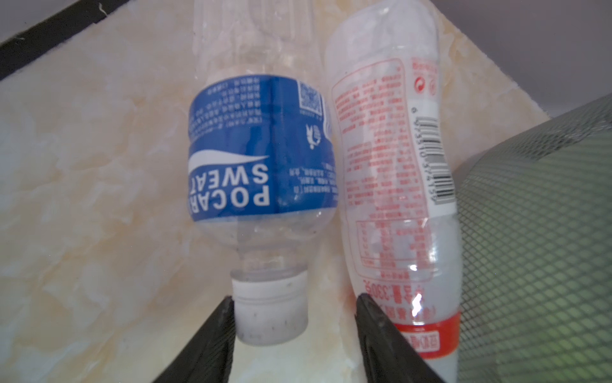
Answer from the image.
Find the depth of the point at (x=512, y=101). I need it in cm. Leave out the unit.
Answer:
18.2
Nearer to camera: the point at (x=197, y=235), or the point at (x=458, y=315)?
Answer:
point at (x=458, y=315)
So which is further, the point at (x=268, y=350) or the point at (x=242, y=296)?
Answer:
point at (x=268, y=350)
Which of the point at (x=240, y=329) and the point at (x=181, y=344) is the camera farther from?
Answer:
point at (x=181, y=344)
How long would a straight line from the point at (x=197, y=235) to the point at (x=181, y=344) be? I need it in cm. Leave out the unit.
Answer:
5.1
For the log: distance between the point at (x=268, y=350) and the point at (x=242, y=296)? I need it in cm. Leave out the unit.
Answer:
6.3
